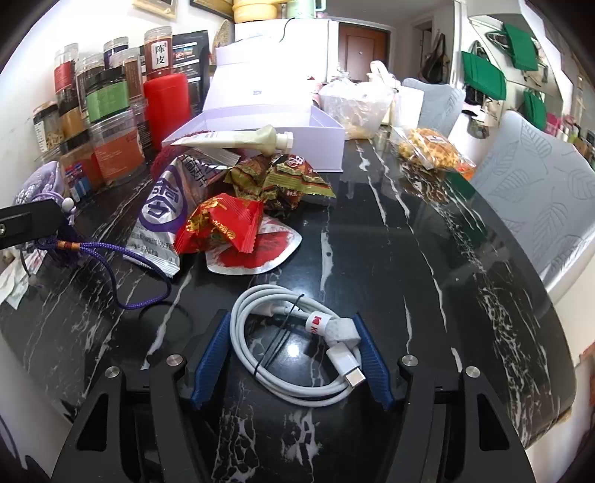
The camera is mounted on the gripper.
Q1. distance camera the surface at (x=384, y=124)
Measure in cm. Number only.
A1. 51.7

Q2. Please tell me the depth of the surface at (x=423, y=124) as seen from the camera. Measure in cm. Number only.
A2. 59.4

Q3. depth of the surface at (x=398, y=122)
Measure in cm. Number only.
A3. 36.7

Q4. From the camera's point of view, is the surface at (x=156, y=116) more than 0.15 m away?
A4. yep

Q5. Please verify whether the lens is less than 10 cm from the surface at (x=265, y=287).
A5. nope

